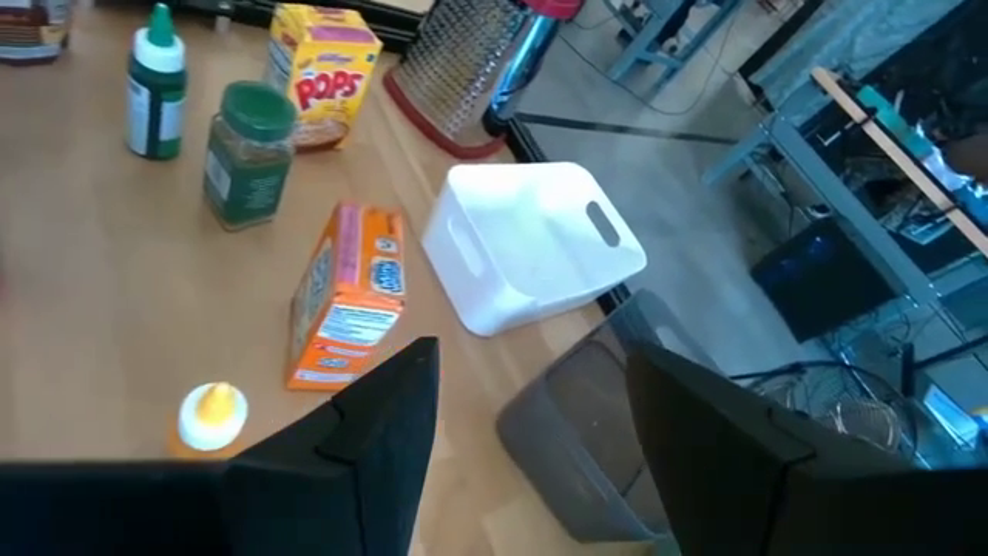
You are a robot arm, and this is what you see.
Would someone who claims the green-lidded jar lies left of the image centre be mistaken?

no

For someone standing behind the camera and looking the same way, is the green-lidded jar to their left or right?

left

